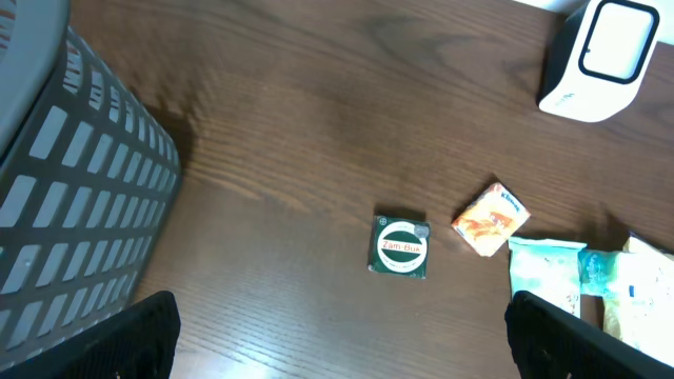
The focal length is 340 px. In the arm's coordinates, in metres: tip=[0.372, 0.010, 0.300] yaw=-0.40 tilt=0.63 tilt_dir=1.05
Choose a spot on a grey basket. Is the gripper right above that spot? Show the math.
Grey basket: pixel (90, 164)
Spot straight below the gripper: (315, 263)
Error right in the image ≈ -0.145 m
Error up in the image ≈ 0.068 m
Image right, in the arm's axes = (cos(yaw), sin(yaw)) = (cos(-0.40), sin(-0.40)) = (0.921, -0.389)
Image up, in the arm's axes = (-sin(yaw), cos(yaw)) = (0.389, 0.921)
Move = error right × image right + error up × image up = -0.145 × (0.921, -0.389) + 0.068 × (0.389, 0.921) = (-0.107, 0.119) m
Goal = tip + move = (0.372, 0.010) + (-0.107, 0.119) = (0.265, 0.129) m
Length of the move = √((-0.107)² + 0.119²) = 0.160 m
Lined up (within 0.02 m)? 0.160 ≥ 0.02, so no
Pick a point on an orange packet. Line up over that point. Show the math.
Orange packet: pixel (495, 216)
Spot straight below the gripper: (315, 263)
Error right in the image ≈ 0.204 m
Error up in the image ≈ 0.055 m
Image right, in the arm's axes = (cos(yaw), sin(yaw)) = (cos(-0.40), sin(-0.40)) = (0.921, -0.389)
Image up, in the arm's axes = (-sin(yaw), cos(yaw)) = (0.389, 0.921)
Move = error right × image right + error up × image up = 0.204 × (0.921, -0.389) + 0.055 × (0.389, 0.921) = (0.209, -0.029) m
Goal = tip + move = (0.372, 0.010) + (0.209, -0.029) = (0.581, -0.019) m
Length of the move = √(0.209² + (-0.029)²) = 0.211 m
Lined up already (within 0.02 m)? 0.211 ≥ 0.02, so no
